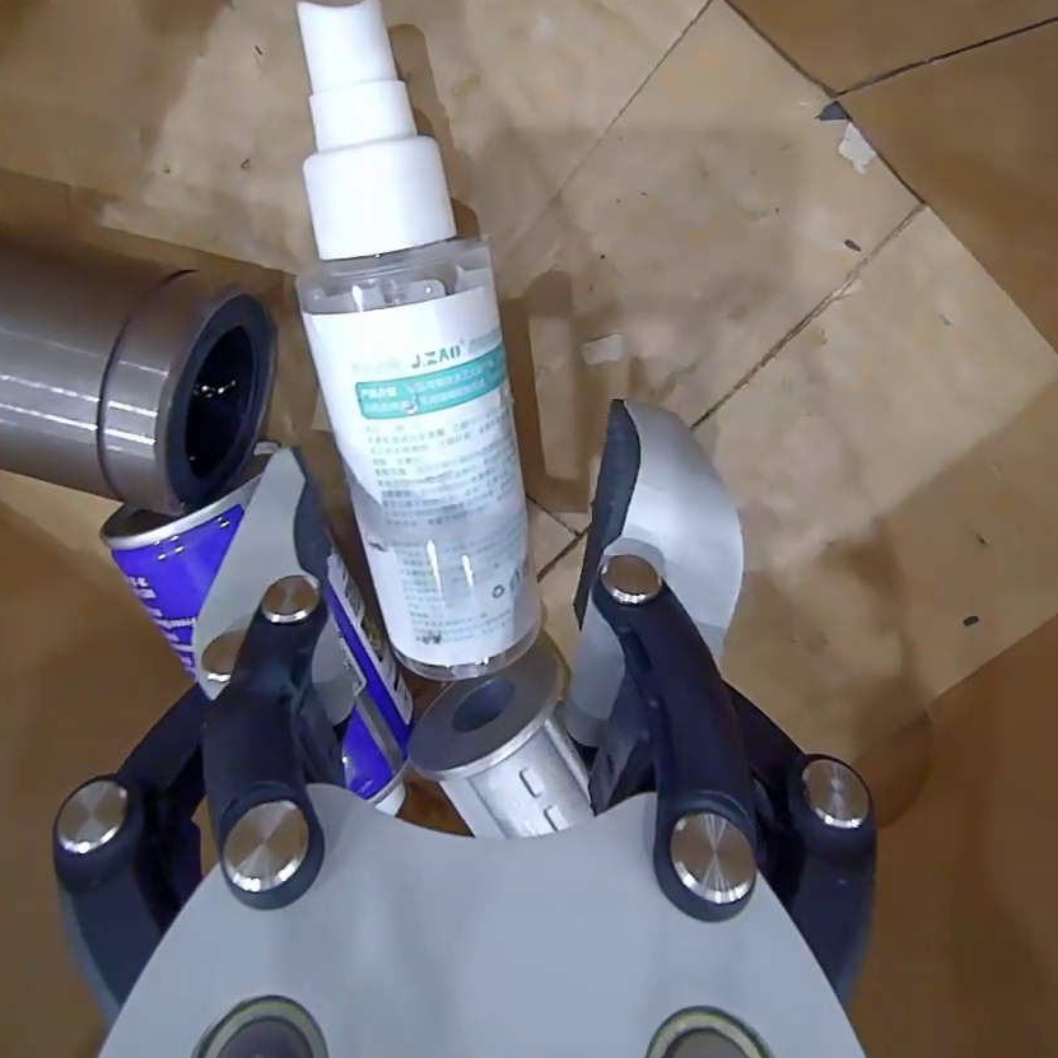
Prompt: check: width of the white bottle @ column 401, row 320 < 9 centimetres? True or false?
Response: True

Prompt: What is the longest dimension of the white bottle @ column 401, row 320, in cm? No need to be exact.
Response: I'd guess 14 centimetres.

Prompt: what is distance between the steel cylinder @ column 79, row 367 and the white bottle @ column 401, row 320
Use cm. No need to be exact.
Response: Estimated: 6 centimetres.

